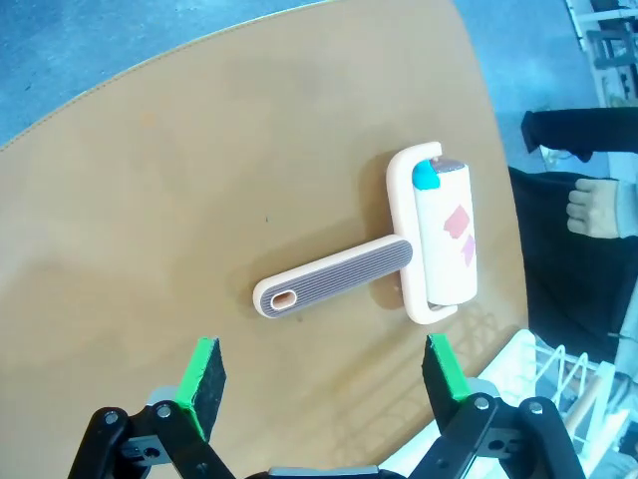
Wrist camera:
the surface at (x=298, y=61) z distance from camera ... 8 in
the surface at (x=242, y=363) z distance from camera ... 9 in
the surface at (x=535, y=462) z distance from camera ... 3 in
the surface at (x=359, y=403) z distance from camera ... 11 in
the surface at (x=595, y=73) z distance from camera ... 78 in
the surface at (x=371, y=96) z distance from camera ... 9 in
